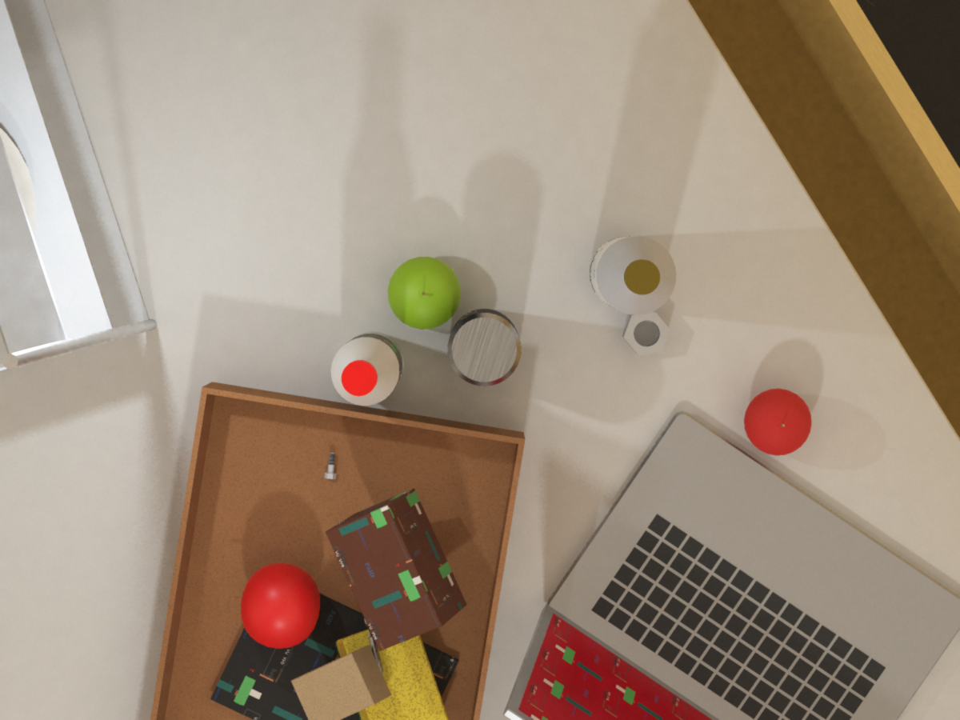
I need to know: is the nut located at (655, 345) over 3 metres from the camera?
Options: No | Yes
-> No
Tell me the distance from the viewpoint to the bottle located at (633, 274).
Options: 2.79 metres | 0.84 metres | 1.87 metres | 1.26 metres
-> 1.87 metres
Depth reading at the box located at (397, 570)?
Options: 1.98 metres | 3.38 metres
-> 1.98 metres
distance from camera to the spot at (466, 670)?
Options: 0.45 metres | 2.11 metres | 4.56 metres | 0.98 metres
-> 2.11 metres
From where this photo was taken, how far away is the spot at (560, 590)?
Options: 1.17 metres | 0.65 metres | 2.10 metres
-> 2.10 metres
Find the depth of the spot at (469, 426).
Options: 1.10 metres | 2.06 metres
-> 2.06 metres
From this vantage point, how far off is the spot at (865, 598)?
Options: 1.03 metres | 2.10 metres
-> 2.10 metres
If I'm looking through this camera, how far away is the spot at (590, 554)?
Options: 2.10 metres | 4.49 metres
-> 2.10 metres
